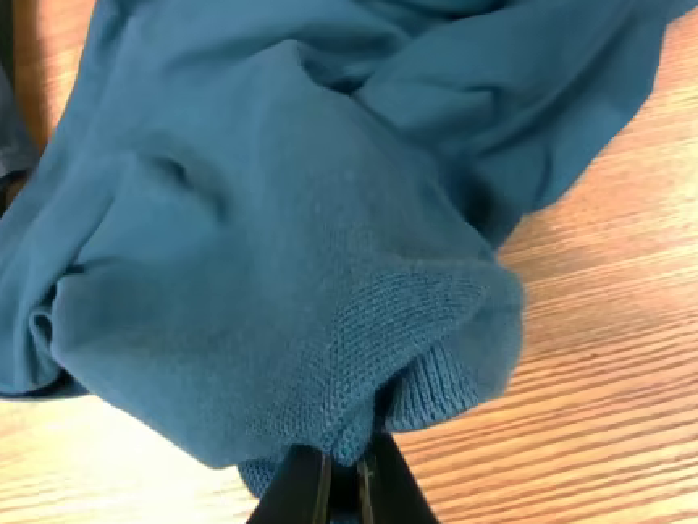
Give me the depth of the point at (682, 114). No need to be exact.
Estimated at 13 inches.

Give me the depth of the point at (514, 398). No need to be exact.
Estimated at 12 inches.

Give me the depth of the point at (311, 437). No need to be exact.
Estimated at 3 inches.

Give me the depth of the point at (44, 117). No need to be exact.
Estimated at 13 inches.

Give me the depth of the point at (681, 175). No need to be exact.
Estimated at 12 inches.

